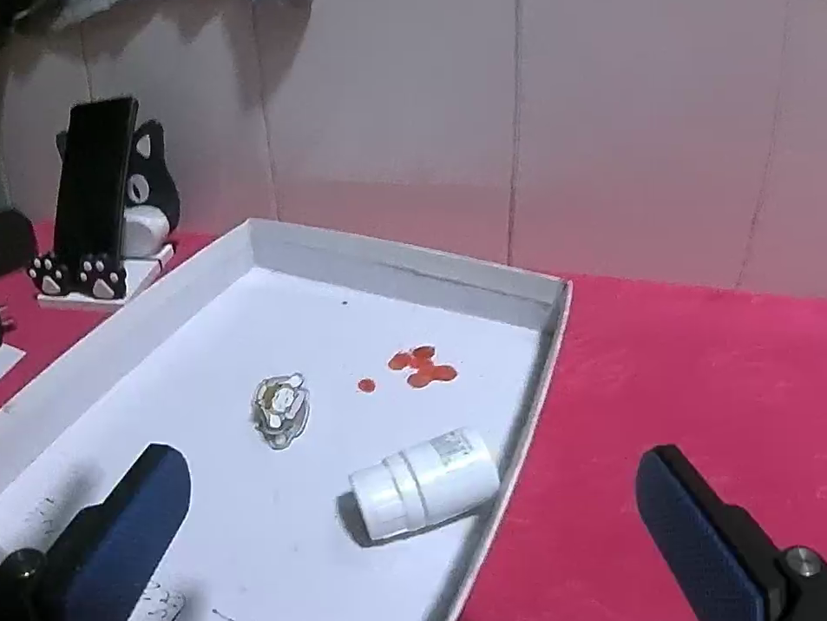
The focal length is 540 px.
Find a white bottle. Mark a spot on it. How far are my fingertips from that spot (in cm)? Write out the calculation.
Where the fingertips would meet: at (416, 438), depth: about 12.9 cm
White bottle: at (415, 490), depth: about 21.0 cm
Forward = object depth - fingertip depth = 21.0 - 12.9 = 8.1 cm
Right of the fingertips: about 0.0 cm
Down from the fingertips: about 4.6 cm
Total distance = sqrt(forward^2 + right^2 + down^2) = sqrt(8.1^2 + 0.0^2 + 4.6^2) = 9.3 cm
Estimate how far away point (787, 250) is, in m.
0.36
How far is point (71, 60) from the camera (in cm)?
41.4
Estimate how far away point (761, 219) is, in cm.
35.2
